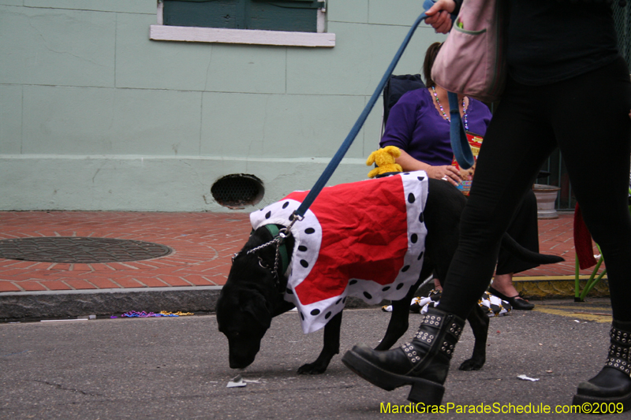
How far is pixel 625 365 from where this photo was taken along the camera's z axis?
4.64 m

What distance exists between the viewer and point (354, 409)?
4902mm

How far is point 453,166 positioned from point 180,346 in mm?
2144

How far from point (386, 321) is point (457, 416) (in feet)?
12.5

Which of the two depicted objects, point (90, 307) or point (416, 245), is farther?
point (90, 307)

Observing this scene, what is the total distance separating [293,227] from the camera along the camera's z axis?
5.69m

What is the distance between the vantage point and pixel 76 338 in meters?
7.52

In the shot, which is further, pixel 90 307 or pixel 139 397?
pixel 90 307

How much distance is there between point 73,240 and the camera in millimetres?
11992

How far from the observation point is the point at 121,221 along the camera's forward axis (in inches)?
569

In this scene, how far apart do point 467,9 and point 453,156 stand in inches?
152

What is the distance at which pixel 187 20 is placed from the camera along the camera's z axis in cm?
1636

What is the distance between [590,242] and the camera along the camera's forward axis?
7859 millimetres

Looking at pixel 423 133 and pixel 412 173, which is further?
pixel 423 133

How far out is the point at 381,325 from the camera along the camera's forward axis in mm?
8281

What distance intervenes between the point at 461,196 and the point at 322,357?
102cm

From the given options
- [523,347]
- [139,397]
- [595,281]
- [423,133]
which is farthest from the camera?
[595,281]

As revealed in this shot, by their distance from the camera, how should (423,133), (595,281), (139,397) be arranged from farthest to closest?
1. (595,281)
2. (423,133)
3. (139,397)

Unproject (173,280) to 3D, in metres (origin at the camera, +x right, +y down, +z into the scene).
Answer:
(-1.05, 0.52, 9.48)

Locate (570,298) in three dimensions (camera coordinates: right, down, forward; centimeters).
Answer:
(210, 73, 1052)

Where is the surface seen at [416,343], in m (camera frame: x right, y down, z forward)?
(0.35, 0.47, 4.45)

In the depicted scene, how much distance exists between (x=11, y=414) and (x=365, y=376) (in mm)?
1434

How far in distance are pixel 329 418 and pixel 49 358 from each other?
7.81ft
